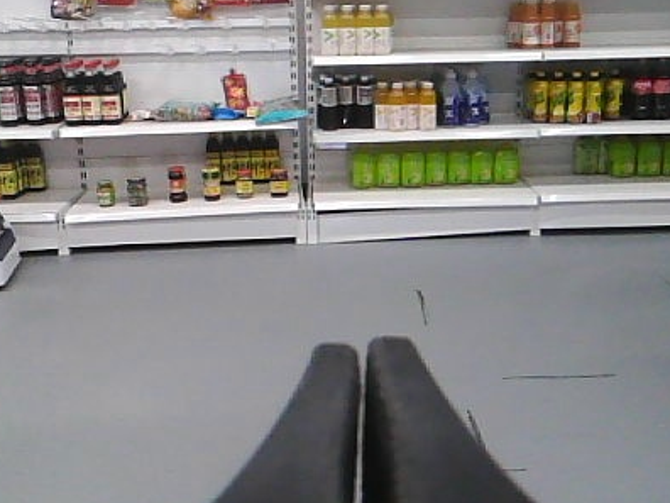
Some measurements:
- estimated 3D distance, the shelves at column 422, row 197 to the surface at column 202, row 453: 1.69 meters
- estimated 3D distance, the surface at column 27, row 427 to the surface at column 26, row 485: 0.24 meters
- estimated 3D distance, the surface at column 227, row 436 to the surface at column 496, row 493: 1.92 meters
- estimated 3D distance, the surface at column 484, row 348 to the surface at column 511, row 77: 1.55 meters
